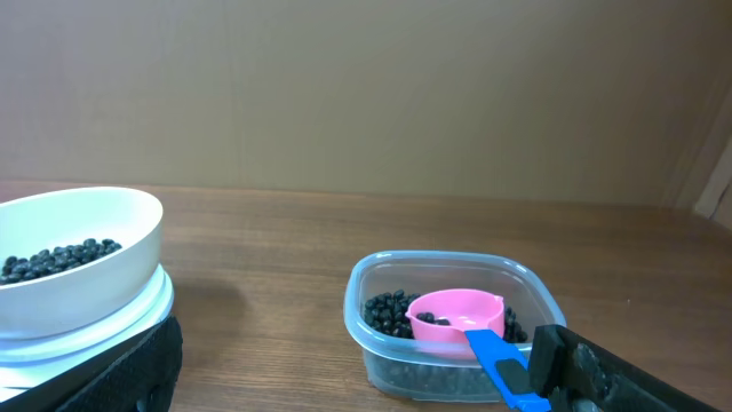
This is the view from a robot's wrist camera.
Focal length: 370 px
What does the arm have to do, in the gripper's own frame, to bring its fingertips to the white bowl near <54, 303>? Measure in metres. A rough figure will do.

0.22 metres to the left; 0.10 metres down; 0.13 metres forward

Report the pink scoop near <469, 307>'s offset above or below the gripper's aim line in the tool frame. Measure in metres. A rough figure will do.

0.14 metres down

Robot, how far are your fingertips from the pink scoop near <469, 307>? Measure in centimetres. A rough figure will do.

25 centimetres

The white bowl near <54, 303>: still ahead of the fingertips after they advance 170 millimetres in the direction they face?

nope

